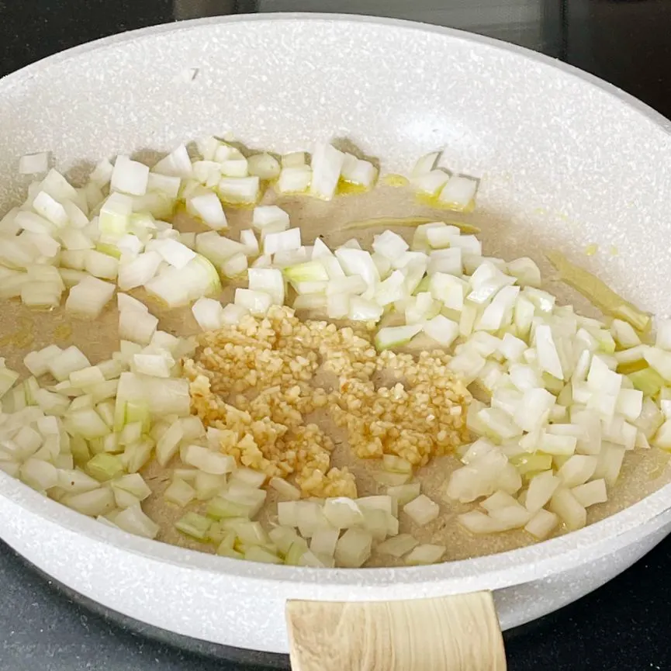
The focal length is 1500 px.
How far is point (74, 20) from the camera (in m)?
0.706
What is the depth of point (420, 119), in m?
0.626
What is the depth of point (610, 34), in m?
0.707
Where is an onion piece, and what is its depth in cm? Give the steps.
Pixel: (91, 502)
Opposite edges: (61, 503), (113, 501)
Apparent size = sqrt((113 - 61)^2 + (503 - 501)^2) = 52 px
Physical size: about 1.7 cm
Distance from the camera = focal length * physical size / apparent size = 1500 * 1.7 / 52 = 49.0 cm
